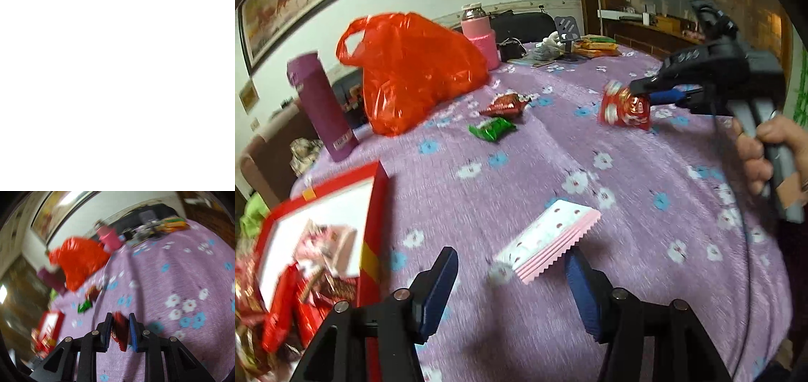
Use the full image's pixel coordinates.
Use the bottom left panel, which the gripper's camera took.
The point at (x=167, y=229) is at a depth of 26.4 cm.
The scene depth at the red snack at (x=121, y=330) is 10.8 cm.
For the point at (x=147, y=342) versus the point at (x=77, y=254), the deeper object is the point at (x=77, y=254).
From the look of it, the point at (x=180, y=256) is 17.6 cm from the camera.
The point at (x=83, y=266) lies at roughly 35.6 cm from the camera.
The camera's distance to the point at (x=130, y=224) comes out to 109.5 cm.
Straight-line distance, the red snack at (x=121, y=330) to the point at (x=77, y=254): 36.5 cm.
